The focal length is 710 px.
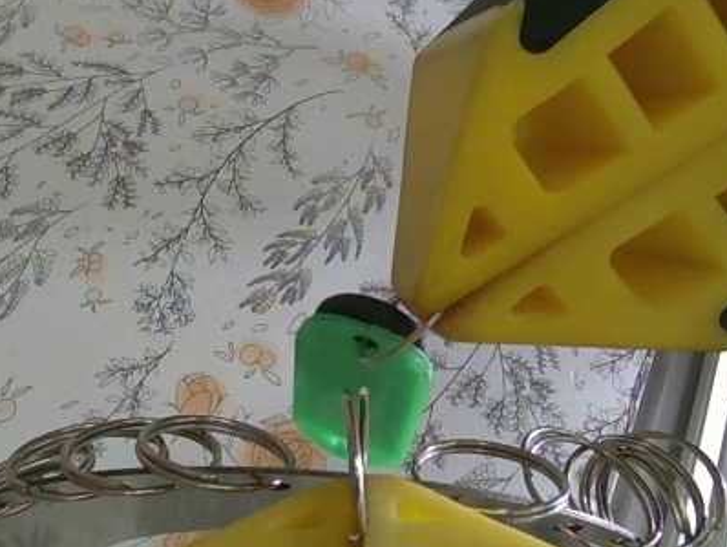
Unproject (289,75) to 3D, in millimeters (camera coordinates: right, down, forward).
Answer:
(-37, -99, 355)

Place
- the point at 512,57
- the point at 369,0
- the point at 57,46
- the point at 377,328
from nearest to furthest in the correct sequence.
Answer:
the point at 512,57 → the point at 377,328 → the point at 57,46 → the point at 369,0

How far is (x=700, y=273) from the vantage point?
0.280ft

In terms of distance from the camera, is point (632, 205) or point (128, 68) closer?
point (632, 205)

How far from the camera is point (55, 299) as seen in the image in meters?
0.265

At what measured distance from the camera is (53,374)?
0.822ft

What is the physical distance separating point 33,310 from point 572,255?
231 mm

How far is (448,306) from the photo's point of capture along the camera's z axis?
0.295ft

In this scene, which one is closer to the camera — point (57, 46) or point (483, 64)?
point (483, 64)

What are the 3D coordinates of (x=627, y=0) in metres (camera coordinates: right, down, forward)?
(0.027, -0.028, 0.072)

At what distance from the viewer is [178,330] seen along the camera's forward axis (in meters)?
0.270

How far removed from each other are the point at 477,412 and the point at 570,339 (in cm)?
19.7

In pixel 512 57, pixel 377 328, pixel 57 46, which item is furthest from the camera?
pixel 57 46

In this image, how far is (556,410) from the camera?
28.8cm

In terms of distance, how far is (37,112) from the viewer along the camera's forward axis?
0.308 metres

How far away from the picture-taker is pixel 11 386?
245 millimetres

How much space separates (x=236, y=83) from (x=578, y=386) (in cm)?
21.0

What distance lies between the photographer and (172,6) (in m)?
0.363

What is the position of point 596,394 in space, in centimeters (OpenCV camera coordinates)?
(9.6, 5.0, 29.6)

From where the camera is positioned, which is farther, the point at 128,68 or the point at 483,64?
the point at 128,68

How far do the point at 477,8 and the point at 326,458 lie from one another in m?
0.197

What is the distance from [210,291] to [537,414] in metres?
0.139

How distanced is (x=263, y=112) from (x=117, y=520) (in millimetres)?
250
